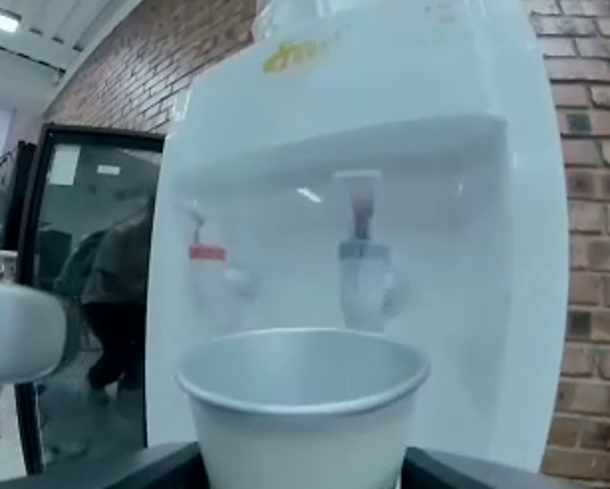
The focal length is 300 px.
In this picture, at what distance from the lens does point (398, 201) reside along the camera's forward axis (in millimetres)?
166

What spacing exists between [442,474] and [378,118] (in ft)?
0.530

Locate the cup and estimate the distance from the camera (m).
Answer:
(305, 470), 0.050 m

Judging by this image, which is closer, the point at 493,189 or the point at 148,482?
the point at 148,482

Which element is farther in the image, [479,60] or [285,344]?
[479,60]

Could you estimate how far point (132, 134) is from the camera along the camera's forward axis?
2.301 feet

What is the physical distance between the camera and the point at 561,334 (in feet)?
0.333

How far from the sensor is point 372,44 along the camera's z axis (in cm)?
16.8

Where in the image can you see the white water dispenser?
(354, 203)

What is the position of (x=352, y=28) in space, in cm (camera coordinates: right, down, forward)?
(2.9, -13.8, 17.6)

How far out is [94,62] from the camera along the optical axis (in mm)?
1813

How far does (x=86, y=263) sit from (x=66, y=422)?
469mm

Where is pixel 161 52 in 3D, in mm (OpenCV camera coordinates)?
(-618, -873, 1196)

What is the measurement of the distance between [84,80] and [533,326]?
9.085 ft

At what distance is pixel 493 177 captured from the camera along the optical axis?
13.0cm

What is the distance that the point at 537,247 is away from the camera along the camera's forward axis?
0.114 metres

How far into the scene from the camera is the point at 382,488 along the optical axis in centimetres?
5.8

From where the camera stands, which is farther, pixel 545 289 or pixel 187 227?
pixel 187 227

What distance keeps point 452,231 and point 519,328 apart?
0.194 feet
